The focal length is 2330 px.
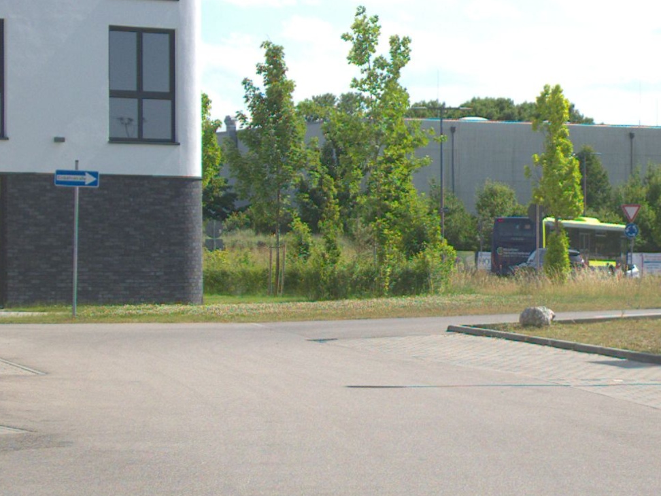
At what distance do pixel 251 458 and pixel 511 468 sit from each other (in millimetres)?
1700

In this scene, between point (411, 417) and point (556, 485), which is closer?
point (556, 485)

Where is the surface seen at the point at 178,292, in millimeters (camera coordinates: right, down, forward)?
(-3355, 985, 51622)

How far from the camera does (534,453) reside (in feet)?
51.6

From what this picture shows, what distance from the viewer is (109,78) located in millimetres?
50848

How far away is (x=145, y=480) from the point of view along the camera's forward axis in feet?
44.9

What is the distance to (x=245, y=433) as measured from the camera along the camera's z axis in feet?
55.6

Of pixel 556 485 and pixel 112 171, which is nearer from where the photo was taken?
pixel 556 485

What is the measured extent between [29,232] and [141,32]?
528cm

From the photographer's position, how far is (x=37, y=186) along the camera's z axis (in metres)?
49.9

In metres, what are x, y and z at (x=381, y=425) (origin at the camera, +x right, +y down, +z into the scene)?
(0.40, 1.36, 18.01)

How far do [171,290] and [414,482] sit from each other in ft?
124

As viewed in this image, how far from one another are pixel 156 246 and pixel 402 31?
8.69 meters

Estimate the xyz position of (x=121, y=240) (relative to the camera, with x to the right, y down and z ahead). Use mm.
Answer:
(-4562, -165, 50905)

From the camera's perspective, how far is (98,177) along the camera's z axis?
42729 millimetres

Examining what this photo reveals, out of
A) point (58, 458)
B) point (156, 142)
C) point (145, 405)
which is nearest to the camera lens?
point (58, 458)

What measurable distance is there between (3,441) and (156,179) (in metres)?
35.6

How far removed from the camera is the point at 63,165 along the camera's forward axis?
165 ft

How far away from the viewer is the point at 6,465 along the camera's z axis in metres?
14.4

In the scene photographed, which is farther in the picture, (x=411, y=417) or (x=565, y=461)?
(x=411, y=417)

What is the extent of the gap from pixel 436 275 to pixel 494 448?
38.6 m

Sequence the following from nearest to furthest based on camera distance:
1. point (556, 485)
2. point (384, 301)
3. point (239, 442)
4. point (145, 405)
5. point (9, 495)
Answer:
point (9, 495)
point (556, 485)
point (239, 442)
point (145, 405)
point (384, 301)

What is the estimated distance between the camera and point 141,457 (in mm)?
15051
